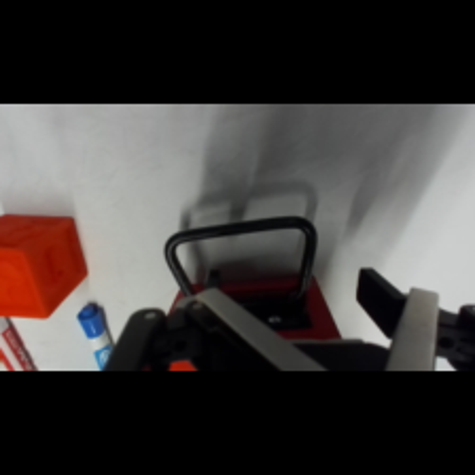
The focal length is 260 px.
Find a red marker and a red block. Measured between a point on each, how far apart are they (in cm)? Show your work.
Red marker: at (15, 357), depth ~ 26.1 cm
Red block: at (41, 259), depth ~ 17.4 cm
Gap in the image plane ~ 14.1 cm
Depth gap = 26.1 - 17.4 = 8.7 cm
Total distance = sqrt(gap in the image plane**2 + depth gap**2) = sqrt(14.1**2 + 8.7**2) = 16.6 cm
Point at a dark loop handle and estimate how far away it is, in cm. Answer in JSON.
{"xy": [302, 225], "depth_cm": 16.1}
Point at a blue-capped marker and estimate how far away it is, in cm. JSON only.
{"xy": [92, 319], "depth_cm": 23.3}
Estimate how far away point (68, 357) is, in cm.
27.6
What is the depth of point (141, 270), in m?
0.224
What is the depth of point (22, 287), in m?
0.173
